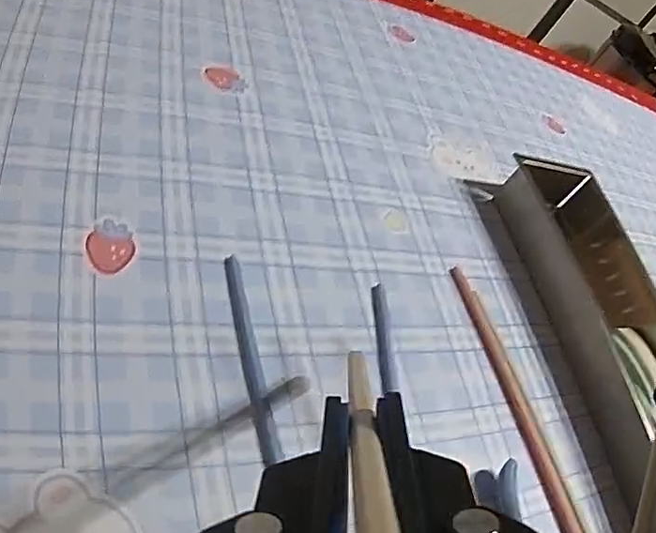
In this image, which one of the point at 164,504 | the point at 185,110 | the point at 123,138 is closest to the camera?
the point at 164,504

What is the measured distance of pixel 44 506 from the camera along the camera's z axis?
185 millimetres

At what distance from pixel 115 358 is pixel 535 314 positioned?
26.5 cm

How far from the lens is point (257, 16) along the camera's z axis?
0.432 m

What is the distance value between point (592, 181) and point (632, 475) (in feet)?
0.786

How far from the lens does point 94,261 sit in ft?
0.833

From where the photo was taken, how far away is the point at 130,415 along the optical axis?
0.729 ft

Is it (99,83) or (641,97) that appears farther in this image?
(641,97)

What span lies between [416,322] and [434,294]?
28mm

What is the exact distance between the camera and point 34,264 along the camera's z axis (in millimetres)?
239

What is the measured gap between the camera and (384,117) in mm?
422

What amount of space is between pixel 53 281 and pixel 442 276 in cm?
22.3

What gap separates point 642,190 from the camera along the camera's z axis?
57.6 centimetres

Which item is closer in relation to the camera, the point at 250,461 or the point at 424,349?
the point at 250,461

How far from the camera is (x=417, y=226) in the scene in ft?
1.197

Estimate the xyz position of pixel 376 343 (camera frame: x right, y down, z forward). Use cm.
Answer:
(2.5, 4.0, 29.8)

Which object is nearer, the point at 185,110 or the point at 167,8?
the point at 185,110

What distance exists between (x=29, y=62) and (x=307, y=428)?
26.6 cm

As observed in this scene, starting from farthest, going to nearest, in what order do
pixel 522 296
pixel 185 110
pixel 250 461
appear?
1. pixel 522 296
2. pixel 185 110
3. pixel 250 461

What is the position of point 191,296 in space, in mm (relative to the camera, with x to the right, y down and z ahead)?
(-64, 14, 267)

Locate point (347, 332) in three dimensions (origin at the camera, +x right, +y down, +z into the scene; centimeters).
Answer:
(1.0, 3.4, 29.4)

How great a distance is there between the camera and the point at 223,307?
0.890ft

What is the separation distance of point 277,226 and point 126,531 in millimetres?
178
